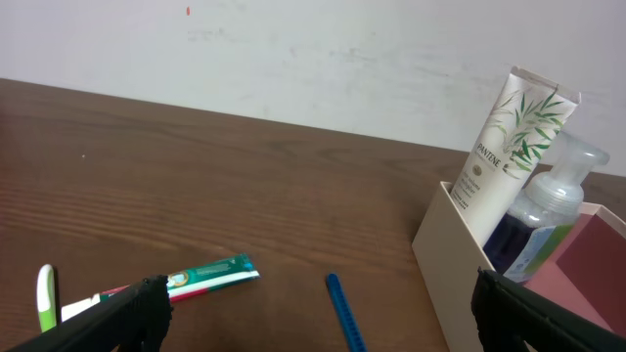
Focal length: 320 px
Question: From end to end, how long is the tube at [535, 104] (millimetres)? Leave out the unit.
Answer: 125

Question: Along the viewing direction, how far away is the bottle at [533, 228] (millimetres)? Leave out the unit.
Answer: 280

Question: Would a 100 millimetres slot accommodate the tube at [535, 104] widthwise?
Answer: Yes.

Question: Could you estimate how far the tube at [535, 104] is from the camera (millimetres)? Leave out the unit.
Answer: 235

